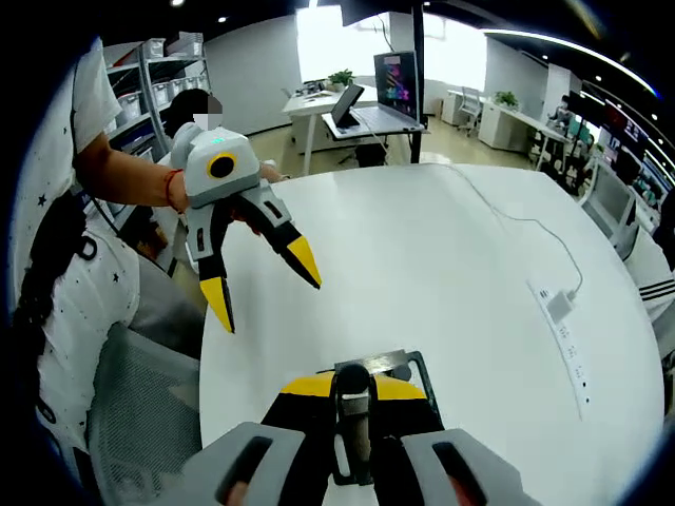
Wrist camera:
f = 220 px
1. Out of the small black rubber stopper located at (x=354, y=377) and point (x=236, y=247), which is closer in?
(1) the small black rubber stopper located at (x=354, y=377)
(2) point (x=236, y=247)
(1)
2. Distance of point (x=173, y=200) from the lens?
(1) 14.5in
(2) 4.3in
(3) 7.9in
(3)
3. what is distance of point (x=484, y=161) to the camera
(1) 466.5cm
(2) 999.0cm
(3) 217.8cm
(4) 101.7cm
(3)
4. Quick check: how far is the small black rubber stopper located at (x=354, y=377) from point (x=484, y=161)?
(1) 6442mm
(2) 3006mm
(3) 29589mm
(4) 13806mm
(2)
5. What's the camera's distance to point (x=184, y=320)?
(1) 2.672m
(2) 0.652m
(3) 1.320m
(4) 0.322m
(4)
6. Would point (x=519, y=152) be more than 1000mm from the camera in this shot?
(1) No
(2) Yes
(2)
